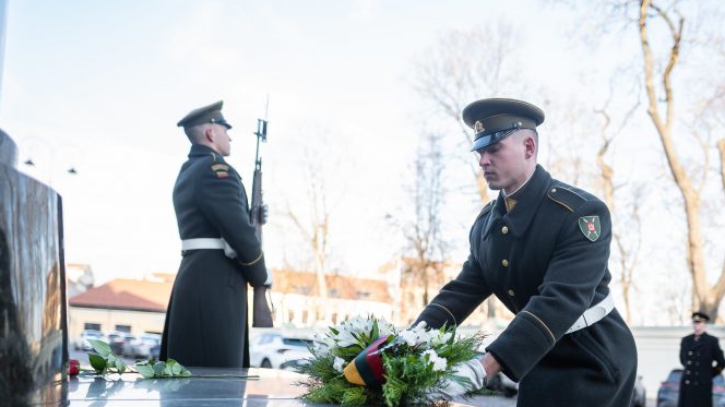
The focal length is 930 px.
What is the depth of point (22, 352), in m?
2.134
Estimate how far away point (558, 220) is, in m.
3.202
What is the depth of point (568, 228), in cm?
315.9
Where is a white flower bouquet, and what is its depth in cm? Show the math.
Location: (387, 364)
Edges: (304, 369), (474, 358)
Span in pixels = sqrt((474 - 304)^2 + (369 - 358)^2) = 170 px
True span: about 50.8 cm
Depth = focal length * true span / span in pixels = 930 * 50.8 / 170 = 277.9 cm
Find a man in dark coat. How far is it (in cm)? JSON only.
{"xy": [541, 282], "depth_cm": 333.4}
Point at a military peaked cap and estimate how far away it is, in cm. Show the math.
Location: (499, 119)
Edges: (466, 123), (543, 111)
Span in pixels = sqrt((543 - 466)^2 + (123 - 111)^2) = 78 px
True span: about 28.0 cm
Depth = focal length * true span / span in pixels = 930 * 28.0 / 78 = 333.8 cm
